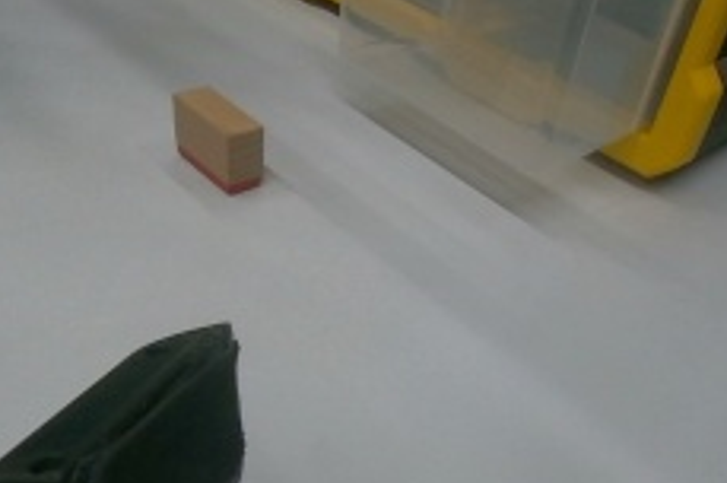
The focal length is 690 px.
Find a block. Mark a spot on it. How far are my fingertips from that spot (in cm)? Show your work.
Where the fingertips would meet: at (517, 363), depth ≈ 11.2 cm
Block: at (217, 135), depth ≈ 23.6 cm
Forward = object depth - fingertip depth = 23.6 - 11.2 = 12.4 cm
Right of the fingertips ≈ -9.3 cm
Down from the fingertips ≈ -7.1 cm
Distance = √(forward² + right² + down²) = √(12.4² + (-9.3)² + (-7.1)²) = 17.0 cm
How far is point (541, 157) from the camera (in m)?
0.25
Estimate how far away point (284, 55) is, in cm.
34.7
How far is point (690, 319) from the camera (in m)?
0.24
